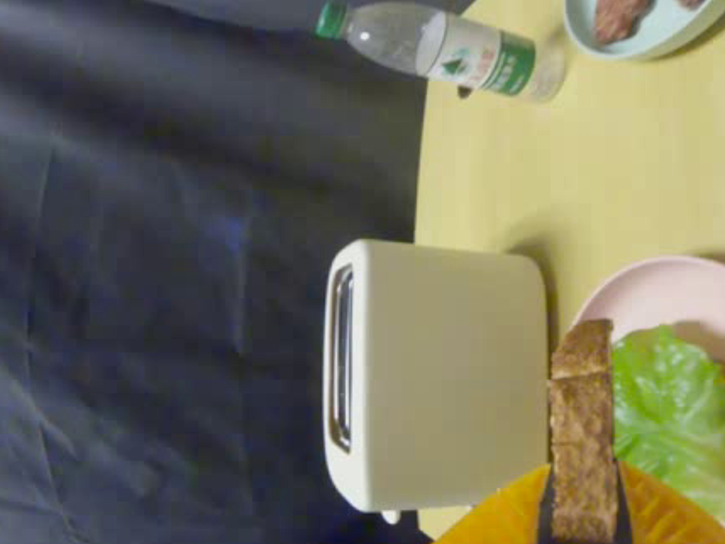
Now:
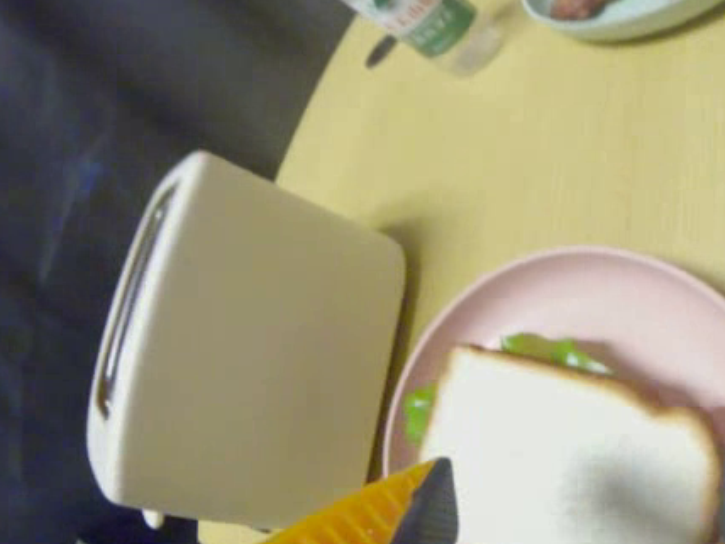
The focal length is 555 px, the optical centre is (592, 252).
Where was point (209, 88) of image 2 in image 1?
[324, 144]
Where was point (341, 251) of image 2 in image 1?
[490, 284]
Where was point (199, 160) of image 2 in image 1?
[360, 245]
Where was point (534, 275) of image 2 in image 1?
[633, 281]
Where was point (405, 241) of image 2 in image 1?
[537, 256]
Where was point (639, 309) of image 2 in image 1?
[718, 295]
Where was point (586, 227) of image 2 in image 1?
[673, 228]
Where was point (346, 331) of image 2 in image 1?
[512, 339]
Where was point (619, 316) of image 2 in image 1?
[698, 305]
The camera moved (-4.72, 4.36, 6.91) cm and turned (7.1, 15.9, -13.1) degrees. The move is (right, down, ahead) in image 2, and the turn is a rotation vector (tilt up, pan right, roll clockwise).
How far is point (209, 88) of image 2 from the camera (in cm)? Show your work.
Same point in image 1: (324, 144)
Lens distortion: too large to triangulate
Depth by eye ≈ 65.5 cm
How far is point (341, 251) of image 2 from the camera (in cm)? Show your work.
Same point in image 1: (490, 284)
Lens distortion: too large to triangulate
Depth by eye ≈ 30.6 cm
